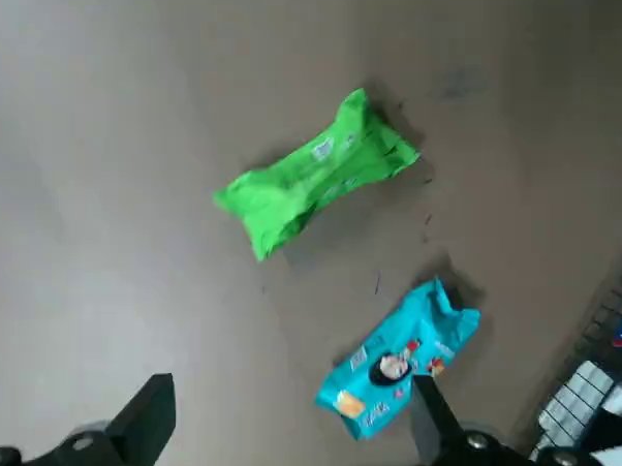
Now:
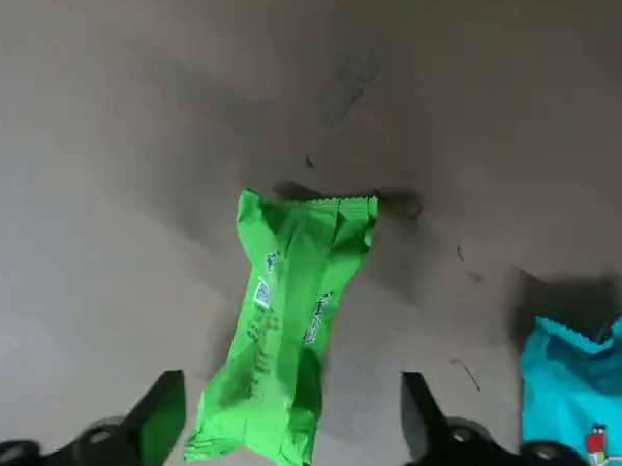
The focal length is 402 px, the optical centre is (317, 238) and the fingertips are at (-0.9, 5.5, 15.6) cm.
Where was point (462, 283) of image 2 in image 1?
[415, 236]
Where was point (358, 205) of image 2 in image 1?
[407, 150]
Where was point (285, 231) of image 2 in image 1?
[366, 130]
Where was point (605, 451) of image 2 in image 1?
[412, 352]
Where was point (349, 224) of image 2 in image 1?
[395, 156]
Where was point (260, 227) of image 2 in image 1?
[356, 116]
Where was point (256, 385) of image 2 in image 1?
[292, 188]
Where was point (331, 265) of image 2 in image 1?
[372, 167]
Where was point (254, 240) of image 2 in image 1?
[347, 119]
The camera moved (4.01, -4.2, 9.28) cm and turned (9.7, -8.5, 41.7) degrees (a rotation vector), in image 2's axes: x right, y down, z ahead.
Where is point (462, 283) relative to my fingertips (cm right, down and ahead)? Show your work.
Match in image 1: (415, 236)
Lens distortion: small
Without the rotation = (415, 236) rotated by (-9.7, 8.5, -41.7) degrees = (472, 211)
Parallax in y = 211 - 283 = -72 px
Pixels from centre = 211 - 238 = -27 px
Depth = (focal length * move down - pixels from centre * move ahead) / parallax = (402 * (-4.2) - (-27) * 9.28) / (-72) = (-1688.4 - (-250.56)) / (-72) = -1437.84 / (-72) = 20.0 cm
Right of the camera = (x - centre x) * depth / focal length = (462 - 317) * 20.0 / 402 = 7.2 cm
Down from the camera = (y - centre y) * depth / focal length = (283 - 238) * 20.0 / 402 = 2.2 cm
From the fingertips = (right, down, depth) - fingertips = (7.2, 2.2, 20.0) - (-0.9, 5.5, 15.6) = (8.1, -3.3, 4.4) cm
If I closed now, would that point be between the fingertips? no
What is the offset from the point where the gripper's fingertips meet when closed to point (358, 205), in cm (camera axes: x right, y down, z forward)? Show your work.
Match in image 1: (407, 150)
Lens distortion: small
Without the rotation = (407, 150) rotated by (-9.7, 8.5, -41.7) degrees = (404, 154)
Parallax in y = 154 - 205 = -51 px
Pixels from centre = 154 - 238 = -84 px
Depth = (focal length * move down - pixels from centre * move ahead) / parallax = (402 * (-4.2) - (-84) * 9.28) / (-51) = (-1688.4 - (-779.52)) / (-51) = -908.88 / (-51) = 17.8 cm
Right of the camera = (x - centre x) * depth / focal length = (358 - 317) * 17.8 / 402 = 1.8 cm
Down from the camera = (y - centre y) * depth / focal length = (205 - 238) * 17.8 / 402 = -1.5 cm
From the fingertips = (right, down, depth) - fingertips = (1.8, -1.5, 17.8) - (-0.9, 5.5, 15.6) = (2.7, -7.0, 2.2) cm
If I closed now, would that point be between the fingertips? no
